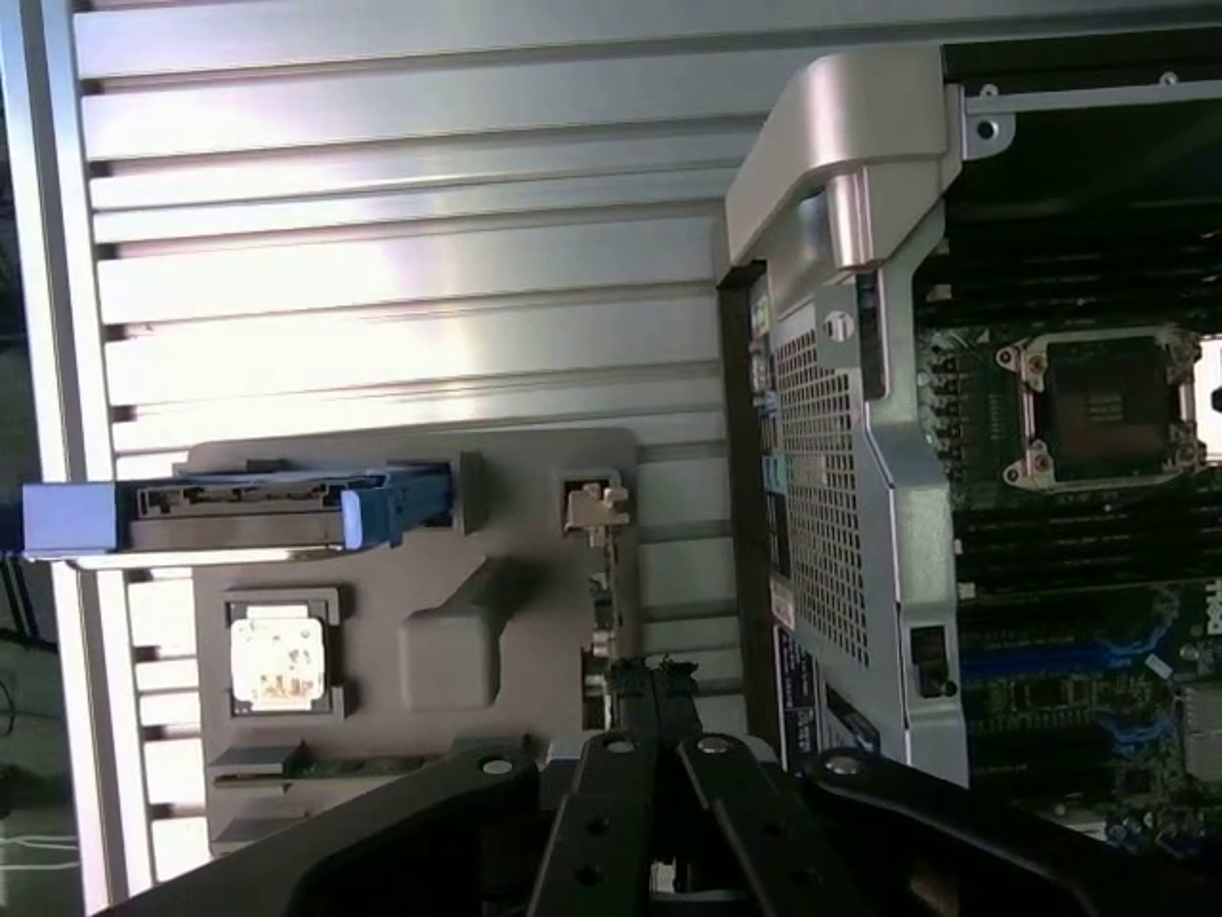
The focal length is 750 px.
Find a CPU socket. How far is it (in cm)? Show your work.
Position in the image: (1104, 396)
Edge pixels: (1021, 413), (1192, 404)
Size in the image = sqrt((1192 - 1021)^2 + (413 - 404)^2) = 171 px
Actual size ≈ 8.2 cm
Distance = focal length * actual size / size in the image = 750 * 8.2 / 171 = 36.0 cm
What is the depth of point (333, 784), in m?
0.36
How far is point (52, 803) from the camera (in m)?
1.23
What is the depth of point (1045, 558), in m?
0.35
